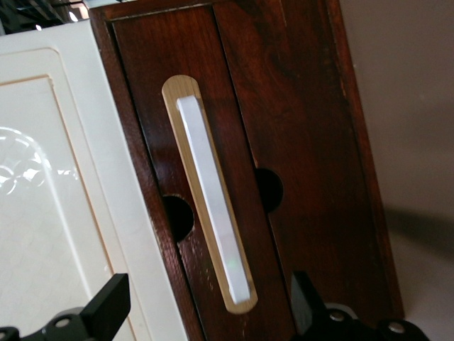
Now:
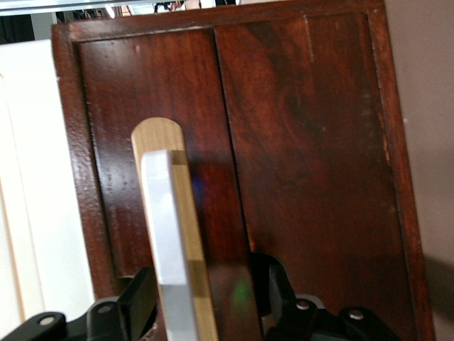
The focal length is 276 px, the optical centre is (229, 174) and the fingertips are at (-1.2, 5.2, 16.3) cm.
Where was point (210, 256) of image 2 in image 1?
[227, 174]
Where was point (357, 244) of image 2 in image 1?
[329, 156]
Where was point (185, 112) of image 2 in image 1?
[198, 70]
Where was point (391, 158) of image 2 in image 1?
[346, 94]
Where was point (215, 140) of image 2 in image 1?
[222, 89]
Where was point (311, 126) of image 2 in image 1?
[289, 75]
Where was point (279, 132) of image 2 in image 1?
[267, 80]
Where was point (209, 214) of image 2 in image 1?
[223, 144]
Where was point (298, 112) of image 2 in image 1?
[279, 65]
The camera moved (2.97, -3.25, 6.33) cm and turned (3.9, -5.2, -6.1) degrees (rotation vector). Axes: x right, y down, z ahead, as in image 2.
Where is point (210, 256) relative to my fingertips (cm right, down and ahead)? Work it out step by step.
Match in image 1: (227, 174)
Lens distortion: small
Corrected for the turn = (227, 174) rotated by (-3.9, 5.2, 6.1) degrees = (251, 194)
Parallax in y = 194 - 256 = -62 px
Pixels from centre = 194 - 174 = 20 px
Depth = (focal length * move down - pixels from centre * move ahead) / parallax = (276 * (-3.25) - 20 * 6.33) / (-62) = (-897 - 126.6) / (-62) = -1023.6 / (-62) = 16.5 cm
Right of the camera = (x - centre x) * depth / focal length = (210 - 229) * 16.5 / 276 = -1.1 cm
Down from the camera = (y - centre y) * depth / focal length = (256 - 174) * 16.5 / 276 = 4.9 cm
From the fingertips = (right, down, depth) - fingertips = (-1.1, 4.9, 16.5) - (-1.2, 5.2, 16.3) = (0.1, -0.3, 0.2) cm
Between the fingers? yes
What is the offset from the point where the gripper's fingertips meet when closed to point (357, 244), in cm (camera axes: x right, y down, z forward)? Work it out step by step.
Match in image 1: (329, 156)
Lens distortion: small
Corrected for the turn = (329, 156) rotated by (-3.9, 5.2, 6.1) degrees = (359, 187)
Parallax in y = 187 - 244 = -57 px
Pixels from centre = 187 - 174 = 13 px
Depth = (focal length * move down - pixels from centre * move ahead) / parallax = (276 * (-3.25) - 13 * 6.33) / (-57) = (-897 - 82.29) / (-57) = -979.29 / (-57) = 17.2 cm
Right of the camera = (x - centre x) * depth / focal length = (357 - 229) * 17.2 / 276 = 8.0 cm
Down from the camera = (y - centre y) * depth / focal length = (244 - 174) * 17.2 / 276 = 4.4 cm
From the fingertips = (right, down, depth) - fingertips = (8.0, 4.4, 17.2) - (-1.2, 5.2, 16.3) = (9.2, -0.8, 0.9) cm
Between the fingers? no
